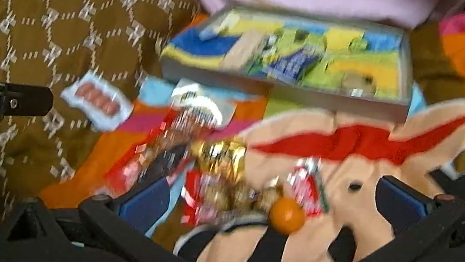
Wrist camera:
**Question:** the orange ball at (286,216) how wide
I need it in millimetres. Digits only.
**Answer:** 36

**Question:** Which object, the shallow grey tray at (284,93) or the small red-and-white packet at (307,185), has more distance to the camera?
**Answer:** shallow grey tray

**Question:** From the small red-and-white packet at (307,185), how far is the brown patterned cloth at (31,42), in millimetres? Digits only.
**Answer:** 444

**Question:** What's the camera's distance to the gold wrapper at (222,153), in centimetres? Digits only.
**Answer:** 34.6

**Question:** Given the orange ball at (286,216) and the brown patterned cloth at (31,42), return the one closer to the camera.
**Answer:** orange ball

